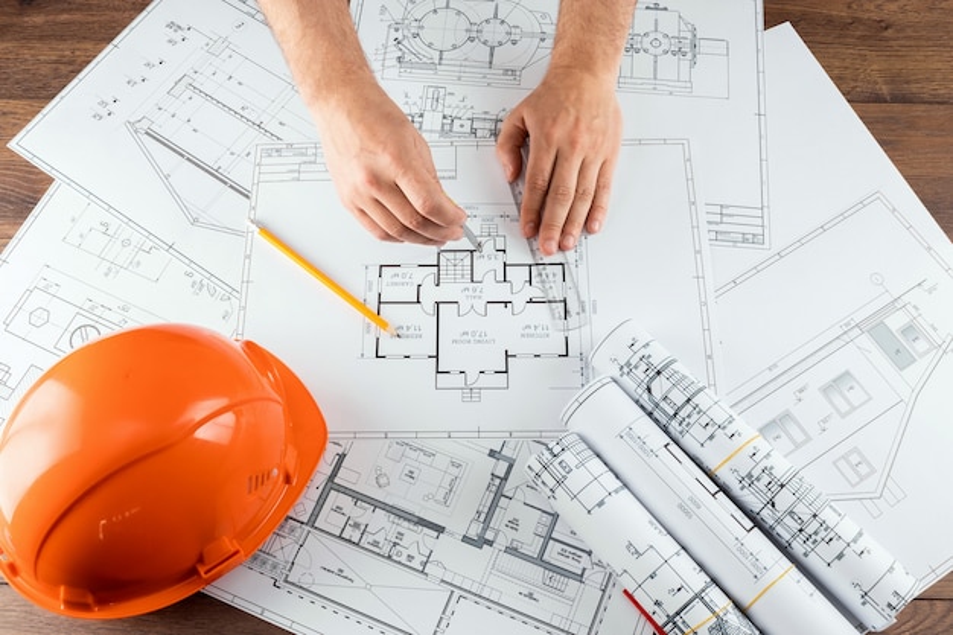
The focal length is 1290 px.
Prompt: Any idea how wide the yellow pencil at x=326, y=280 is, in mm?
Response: 8 mm

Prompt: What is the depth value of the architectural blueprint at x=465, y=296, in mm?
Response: 1192 mm

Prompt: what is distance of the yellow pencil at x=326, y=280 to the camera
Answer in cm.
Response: 118.9 cm

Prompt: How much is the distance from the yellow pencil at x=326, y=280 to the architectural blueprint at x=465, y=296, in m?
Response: 0.129 m

